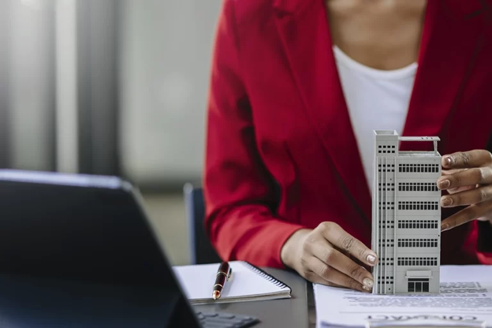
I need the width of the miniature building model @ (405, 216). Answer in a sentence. I'd estimate 0.10 m.
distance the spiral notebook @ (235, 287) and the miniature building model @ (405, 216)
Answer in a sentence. That's roughly 0.29 m.
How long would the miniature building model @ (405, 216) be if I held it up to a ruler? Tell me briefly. Probably 0.23 m.
